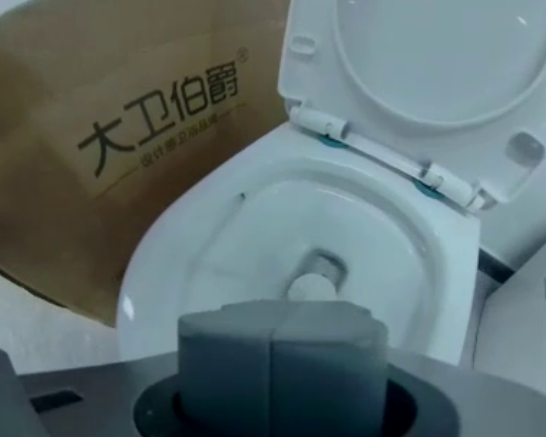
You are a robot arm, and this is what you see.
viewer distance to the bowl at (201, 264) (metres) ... 0.278
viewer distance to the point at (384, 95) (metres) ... 0.229
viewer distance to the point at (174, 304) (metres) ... 0.220
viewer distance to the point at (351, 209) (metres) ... 0.350
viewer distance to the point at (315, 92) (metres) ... 0.280
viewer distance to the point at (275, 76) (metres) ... 0.528
